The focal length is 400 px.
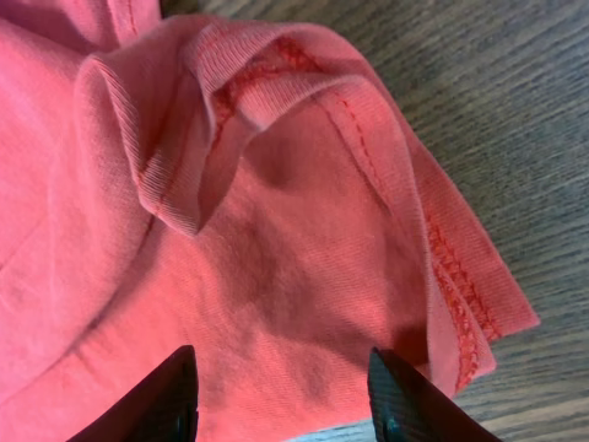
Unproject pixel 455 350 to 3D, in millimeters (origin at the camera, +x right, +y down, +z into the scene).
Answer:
(42, 33, 103)

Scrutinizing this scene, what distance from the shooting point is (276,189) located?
10.7cm

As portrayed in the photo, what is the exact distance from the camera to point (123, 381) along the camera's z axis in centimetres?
15.1

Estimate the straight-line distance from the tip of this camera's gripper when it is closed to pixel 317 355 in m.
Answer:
0.025

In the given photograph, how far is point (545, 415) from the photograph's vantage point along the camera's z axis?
0.357 feet

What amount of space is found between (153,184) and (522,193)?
87mm

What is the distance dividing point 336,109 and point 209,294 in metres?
0.067

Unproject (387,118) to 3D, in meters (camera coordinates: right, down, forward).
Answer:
(0.021, -0.024, 0.091)

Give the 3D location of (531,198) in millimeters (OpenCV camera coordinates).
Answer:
(56, -5, 94)

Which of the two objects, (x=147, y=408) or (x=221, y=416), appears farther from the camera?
(x=221, y=416)

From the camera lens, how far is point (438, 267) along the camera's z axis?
101 mm

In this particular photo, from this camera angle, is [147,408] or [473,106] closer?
[147,408]

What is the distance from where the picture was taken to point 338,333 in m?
0.115

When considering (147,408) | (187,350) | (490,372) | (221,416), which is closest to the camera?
(147,408)

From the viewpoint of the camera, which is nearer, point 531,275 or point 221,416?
point 531,275

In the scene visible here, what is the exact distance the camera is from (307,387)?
0.123 meters

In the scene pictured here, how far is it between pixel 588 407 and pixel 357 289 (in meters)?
0.068

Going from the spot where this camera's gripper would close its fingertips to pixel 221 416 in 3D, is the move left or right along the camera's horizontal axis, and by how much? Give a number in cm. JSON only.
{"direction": "left", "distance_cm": 2.5}

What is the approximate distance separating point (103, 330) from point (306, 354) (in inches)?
3.07

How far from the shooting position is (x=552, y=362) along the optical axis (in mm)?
104

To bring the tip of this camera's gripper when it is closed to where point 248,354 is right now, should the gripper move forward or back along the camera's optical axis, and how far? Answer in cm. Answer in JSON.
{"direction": "forward", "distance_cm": 3.0}

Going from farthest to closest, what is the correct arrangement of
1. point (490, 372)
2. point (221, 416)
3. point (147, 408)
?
point (221, 416) > point (490, 372) > point (147, 408)

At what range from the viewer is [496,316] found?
4.02 inches

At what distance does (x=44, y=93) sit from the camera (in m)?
0.118

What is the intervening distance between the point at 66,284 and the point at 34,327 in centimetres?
3.7

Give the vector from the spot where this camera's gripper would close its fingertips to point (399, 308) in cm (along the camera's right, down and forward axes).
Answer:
(2.9, -1.1, 1.2)
